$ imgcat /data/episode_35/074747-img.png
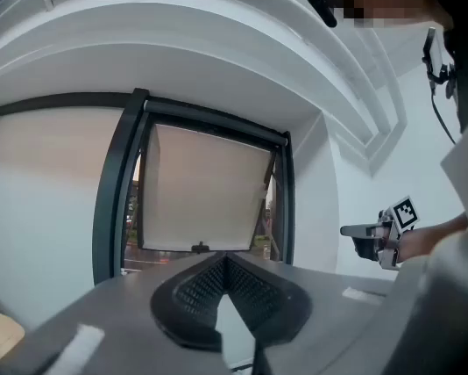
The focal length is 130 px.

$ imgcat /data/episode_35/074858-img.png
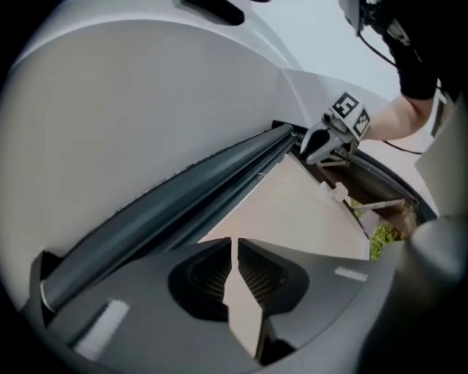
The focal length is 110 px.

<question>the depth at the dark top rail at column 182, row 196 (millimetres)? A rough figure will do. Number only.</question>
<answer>134</answer>
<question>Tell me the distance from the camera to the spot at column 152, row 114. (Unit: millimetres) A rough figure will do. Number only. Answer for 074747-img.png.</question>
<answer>545</answer>
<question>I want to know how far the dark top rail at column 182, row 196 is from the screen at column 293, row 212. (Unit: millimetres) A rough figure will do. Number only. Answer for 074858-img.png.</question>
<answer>333</answer>
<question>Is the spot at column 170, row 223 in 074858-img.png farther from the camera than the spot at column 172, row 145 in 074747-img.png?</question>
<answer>No.</answer>
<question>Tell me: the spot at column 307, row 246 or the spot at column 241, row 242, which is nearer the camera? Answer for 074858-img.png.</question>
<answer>spot at column 241, row 242</answer>
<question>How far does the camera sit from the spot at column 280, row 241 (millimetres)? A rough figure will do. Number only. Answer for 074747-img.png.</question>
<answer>758</answer>
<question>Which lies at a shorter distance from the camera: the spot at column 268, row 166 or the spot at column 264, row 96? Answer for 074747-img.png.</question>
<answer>spot at column 264, row 96</answer>
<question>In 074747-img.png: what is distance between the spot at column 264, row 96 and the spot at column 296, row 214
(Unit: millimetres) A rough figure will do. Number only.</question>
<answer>671</answer>
